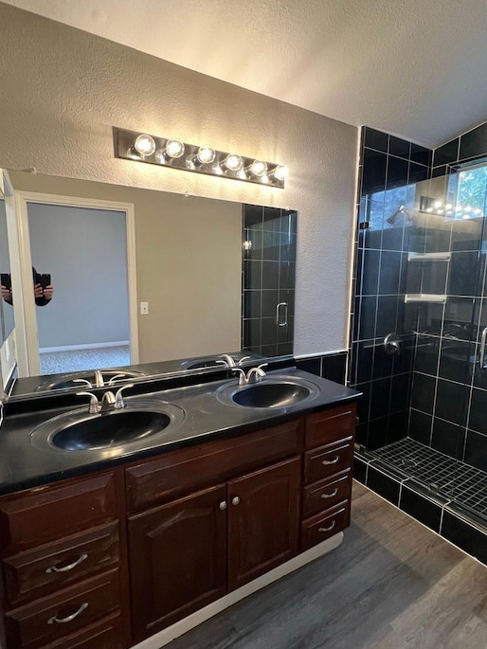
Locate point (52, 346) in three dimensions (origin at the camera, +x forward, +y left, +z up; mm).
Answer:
(1521, 851, -97)

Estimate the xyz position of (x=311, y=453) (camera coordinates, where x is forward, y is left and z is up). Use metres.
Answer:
(1.61, -0.31, -0.60)

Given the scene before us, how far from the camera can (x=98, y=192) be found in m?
1.52

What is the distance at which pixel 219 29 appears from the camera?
56.6 inches

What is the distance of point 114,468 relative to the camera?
1102 millimetres

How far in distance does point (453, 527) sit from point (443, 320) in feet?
4.78

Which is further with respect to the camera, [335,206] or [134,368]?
[335,206]

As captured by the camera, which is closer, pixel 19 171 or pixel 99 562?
pixel 99 562

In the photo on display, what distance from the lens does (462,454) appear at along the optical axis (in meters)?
2.64

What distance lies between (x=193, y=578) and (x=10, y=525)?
73cm

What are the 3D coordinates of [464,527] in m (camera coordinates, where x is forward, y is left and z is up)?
(1.85, -1.17, -1.08)

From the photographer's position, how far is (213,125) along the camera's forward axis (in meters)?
1.73

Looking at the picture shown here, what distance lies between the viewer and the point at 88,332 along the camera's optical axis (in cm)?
158

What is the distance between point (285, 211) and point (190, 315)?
2.80 feet

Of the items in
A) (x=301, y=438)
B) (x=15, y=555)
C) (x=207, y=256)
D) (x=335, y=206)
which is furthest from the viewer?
(x=335, y=206)

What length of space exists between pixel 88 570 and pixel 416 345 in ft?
8.77

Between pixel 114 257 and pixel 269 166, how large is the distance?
988 millimetres

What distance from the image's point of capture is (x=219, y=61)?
1.58 m

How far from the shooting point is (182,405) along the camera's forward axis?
60.6 inches

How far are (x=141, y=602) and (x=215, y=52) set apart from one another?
224cm

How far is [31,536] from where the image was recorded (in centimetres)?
100

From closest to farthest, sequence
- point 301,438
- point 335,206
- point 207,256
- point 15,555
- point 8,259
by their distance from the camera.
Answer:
1. point 15,555
2. point 8,259
3. point 301,438
4. point 207,256
5. point 335,206

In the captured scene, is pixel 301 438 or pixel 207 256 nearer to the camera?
pixel 301 438
